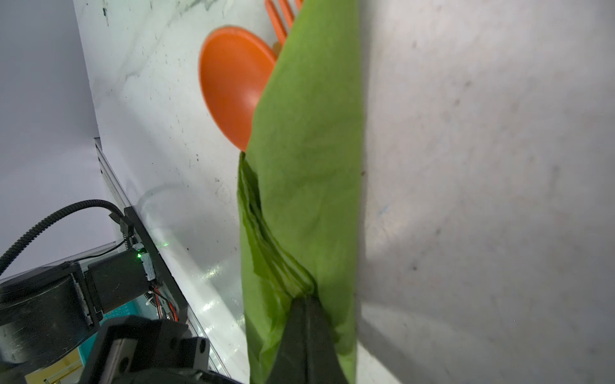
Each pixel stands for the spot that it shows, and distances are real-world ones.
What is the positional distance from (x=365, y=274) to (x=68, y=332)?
0.31 meters

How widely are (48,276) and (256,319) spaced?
0.27 metres

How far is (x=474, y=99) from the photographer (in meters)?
0.05

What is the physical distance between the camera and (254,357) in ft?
0.33

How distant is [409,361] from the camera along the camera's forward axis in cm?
7.7

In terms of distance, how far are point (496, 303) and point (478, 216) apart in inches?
0.89

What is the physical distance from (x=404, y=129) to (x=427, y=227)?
2.7cm

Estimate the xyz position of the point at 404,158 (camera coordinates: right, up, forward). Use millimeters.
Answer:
(29, 8, 63)

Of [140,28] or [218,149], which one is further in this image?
[140,28]

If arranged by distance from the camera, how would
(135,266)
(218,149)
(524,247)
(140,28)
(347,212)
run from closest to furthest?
(524,247)
(347,212)
(218,149)
(140,28)
(135,266)

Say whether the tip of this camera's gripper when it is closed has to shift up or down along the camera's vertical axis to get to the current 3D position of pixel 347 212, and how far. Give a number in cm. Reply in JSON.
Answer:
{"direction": "up", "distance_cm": 4.2}

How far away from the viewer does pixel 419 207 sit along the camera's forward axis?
63 mm

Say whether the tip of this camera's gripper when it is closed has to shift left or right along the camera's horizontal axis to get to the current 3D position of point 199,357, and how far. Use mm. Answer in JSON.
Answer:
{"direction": "left", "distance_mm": 68}

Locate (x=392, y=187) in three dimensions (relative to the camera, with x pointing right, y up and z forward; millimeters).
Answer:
(27, 0, 67)

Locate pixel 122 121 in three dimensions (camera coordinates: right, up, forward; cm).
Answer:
(-22.7, 7.5, 26.9)

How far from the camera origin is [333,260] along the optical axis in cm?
7.8

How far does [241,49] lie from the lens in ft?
0.24

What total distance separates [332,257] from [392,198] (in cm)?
2.9

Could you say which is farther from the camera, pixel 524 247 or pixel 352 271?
pixel 352 271

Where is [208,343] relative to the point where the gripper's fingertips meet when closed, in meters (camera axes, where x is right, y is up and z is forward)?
(-0.067, -0.054, 0.059)

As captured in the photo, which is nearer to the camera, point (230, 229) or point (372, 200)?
point (372, 200)

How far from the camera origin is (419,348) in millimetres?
74

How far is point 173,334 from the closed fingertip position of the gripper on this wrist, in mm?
103

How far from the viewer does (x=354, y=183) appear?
0.07 metres

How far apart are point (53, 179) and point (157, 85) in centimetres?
48.6

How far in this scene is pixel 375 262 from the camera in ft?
0.26

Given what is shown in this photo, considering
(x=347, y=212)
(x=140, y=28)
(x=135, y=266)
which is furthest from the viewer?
(x=135, y=266)
